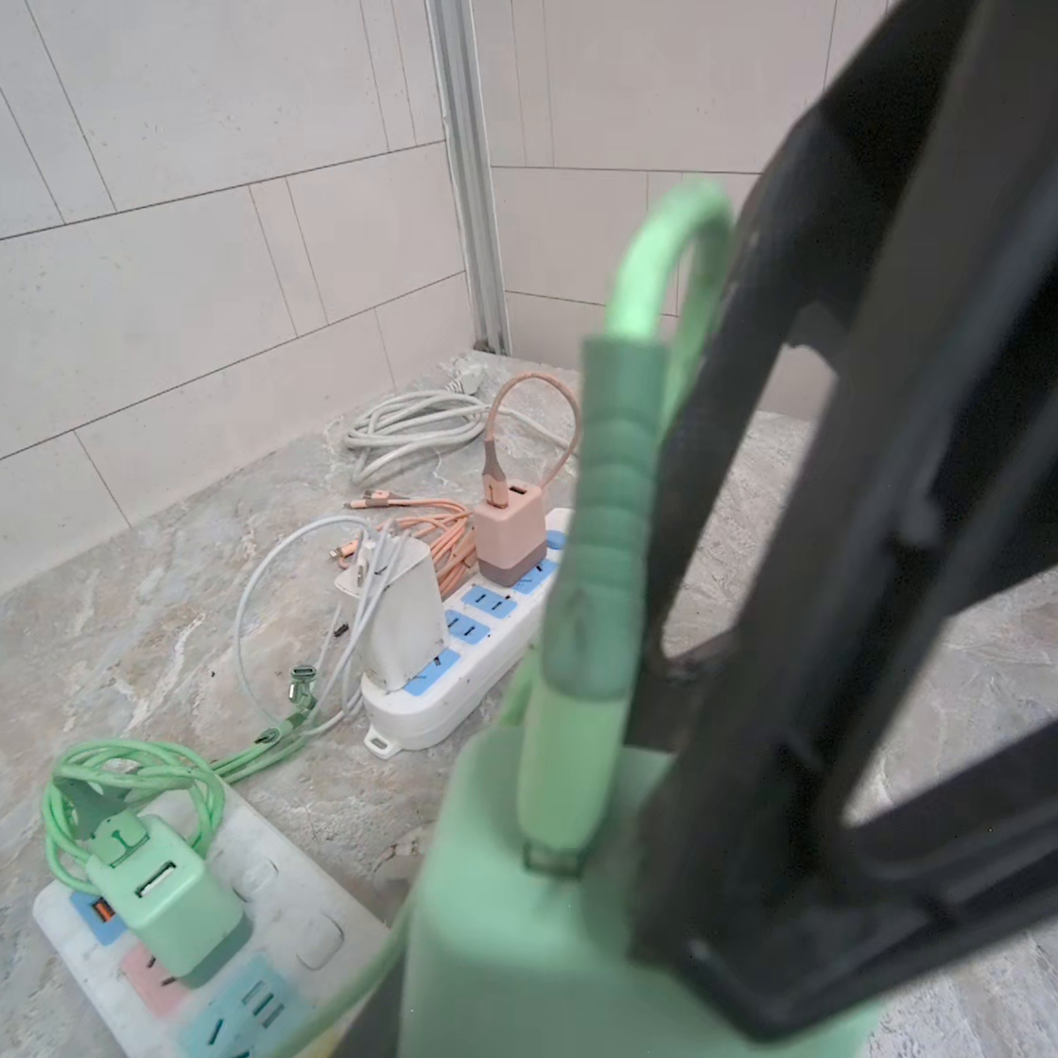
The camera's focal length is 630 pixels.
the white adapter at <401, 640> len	3 in.
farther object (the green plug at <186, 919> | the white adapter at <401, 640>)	The white adapter.
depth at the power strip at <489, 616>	15 in.
